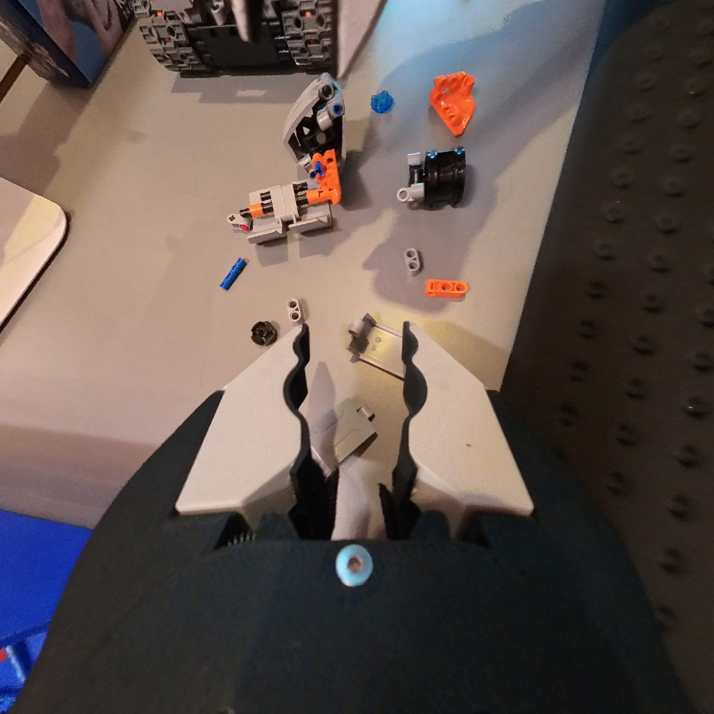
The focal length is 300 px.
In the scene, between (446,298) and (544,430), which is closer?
(544,430)

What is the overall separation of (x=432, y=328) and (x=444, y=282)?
28mm

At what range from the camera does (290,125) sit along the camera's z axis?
178mm

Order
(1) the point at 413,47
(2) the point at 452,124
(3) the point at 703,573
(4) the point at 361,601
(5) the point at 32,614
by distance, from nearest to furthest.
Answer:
(4) the point at 361,601
(5) the point at 32,614
(3) the point at 703,573
(2) the point at 452,124
(1) the point at 413,47

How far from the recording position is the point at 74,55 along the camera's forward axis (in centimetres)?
25.6

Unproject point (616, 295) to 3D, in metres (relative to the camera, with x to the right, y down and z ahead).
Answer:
(0.127, -0.030, 0.147)

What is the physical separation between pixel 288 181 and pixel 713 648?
0.318m

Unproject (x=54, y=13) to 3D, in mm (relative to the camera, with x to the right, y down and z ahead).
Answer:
(-240, -272, 237)

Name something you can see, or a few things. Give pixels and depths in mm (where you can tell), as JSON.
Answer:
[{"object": "blue pin", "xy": [233, 273], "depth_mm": 201}, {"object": "small grey two-hole connector", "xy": [296, 309], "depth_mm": 188}, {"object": "larger grey tracked model", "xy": [239, 35]}, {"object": "translucent blue round stud", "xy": [382, 101], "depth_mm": 212}, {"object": "orange three-hole beam", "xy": [446, 288], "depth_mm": 179}, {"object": "curved grey shell", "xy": [313, 116], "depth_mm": 186}]

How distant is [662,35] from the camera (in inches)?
6.86

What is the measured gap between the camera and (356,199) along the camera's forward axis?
20.6 centimetres

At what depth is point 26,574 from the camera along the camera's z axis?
0.118 m

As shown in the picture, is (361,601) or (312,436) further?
(312,436)

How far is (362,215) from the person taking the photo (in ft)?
0.662

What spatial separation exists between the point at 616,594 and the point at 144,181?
0.336m

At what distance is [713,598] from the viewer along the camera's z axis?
0.116 metres

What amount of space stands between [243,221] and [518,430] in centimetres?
20.9

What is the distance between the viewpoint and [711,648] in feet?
0.371
